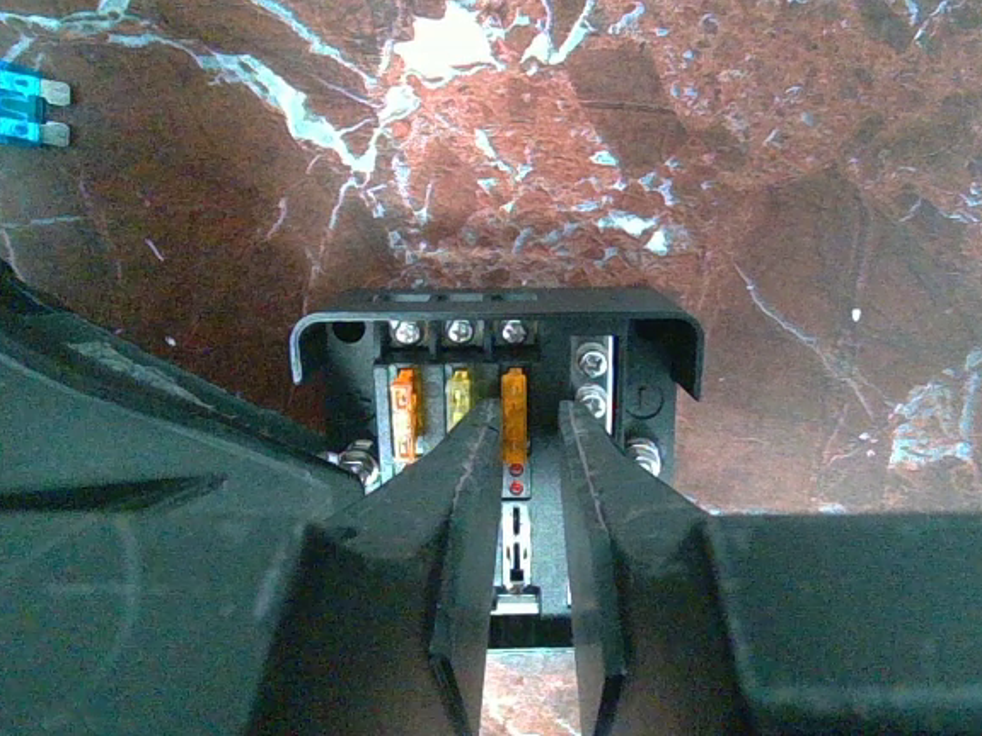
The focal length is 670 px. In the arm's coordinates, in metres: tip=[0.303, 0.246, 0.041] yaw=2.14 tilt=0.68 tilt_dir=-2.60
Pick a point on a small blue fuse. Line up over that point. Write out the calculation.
Small blue fuse: pixel (16, 92)
Spot straight below the gripper: (509, 413)
Error right in the image ≈ -0.113 m
Error up in the image ≈ 0.071 m
Image right, in the arm's axes = (cos(yaw), sin(yaw)) = (cos(2.14), sin(2.14)) = (-0.539, 0.842)
Image up, in the arm's axes = (-sin(yaw), cos(yaw)) = (-0.842, -0.539)
Move = error right × image right + error up × image up = -0.113 × (-0.539, 0.842) + 0.071 × (-0.842, -0.539) = (0.001, -0.133) m
Target = tip + move = (0.303, 0.246) + (0.001, -0.133) = (0.304, 0.113) m
Distance to move = √(0.001² + (-0.133)²) = 0.133 m
Lined up before the move (within 0.02 m)? 0.133 ≥ 0.02, so no
